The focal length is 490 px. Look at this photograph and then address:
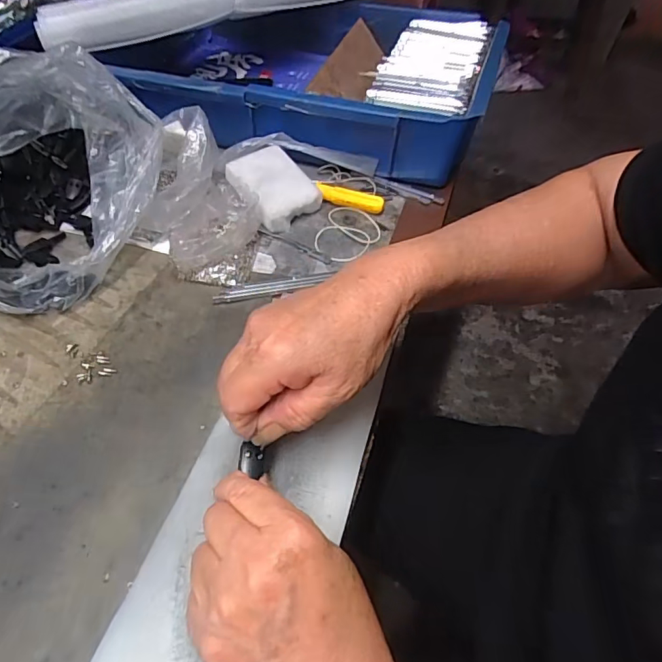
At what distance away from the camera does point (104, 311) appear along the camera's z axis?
0.37 metres

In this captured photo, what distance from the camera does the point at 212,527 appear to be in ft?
0.75

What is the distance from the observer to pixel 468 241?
288 mm

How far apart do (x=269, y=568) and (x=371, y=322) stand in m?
0.12

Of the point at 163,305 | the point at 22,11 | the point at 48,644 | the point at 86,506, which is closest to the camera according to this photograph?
the point at 48,644

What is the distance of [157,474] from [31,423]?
97mm

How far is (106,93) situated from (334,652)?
1.345 ft

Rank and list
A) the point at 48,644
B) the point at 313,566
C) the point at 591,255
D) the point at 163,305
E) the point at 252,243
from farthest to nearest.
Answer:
the point at 252,243 > the point at 163,305 > the point at 591,255 > the point at 48,644 > the point at 313,566

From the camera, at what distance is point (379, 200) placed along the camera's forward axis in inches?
18.04

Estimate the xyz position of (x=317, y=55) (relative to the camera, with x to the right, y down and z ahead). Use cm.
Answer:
(-2.1, -37.8, 66.2)

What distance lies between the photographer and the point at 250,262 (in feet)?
1.35

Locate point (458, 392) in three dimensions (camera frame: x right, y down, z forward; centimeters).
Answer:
(26.9, 13.2, 109.7)

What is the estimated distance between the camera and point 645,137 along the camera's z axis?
1805 millimetres

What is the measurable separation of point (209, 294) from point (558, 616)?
11.80 inches

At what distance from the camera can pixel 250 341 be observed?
24.6 centimetres

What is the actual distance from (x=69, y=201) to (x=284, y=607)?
0.40 m

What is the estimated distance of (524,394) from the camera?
3.609 feet

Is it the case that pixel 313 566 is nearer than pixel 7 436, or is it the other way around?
pixel 313 566

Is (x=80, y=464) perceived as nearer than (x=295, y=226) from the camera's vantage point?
Yes

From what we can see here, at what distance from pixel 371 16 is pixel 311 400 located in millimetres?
566

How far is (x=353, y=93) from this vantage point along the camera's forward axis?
0.55m

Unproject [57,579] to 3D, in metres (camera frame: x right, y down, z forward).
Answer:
(-0.147, 0.133, 0.249)

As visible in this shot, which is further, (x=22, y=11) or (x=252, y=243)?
(x=22, y=11)
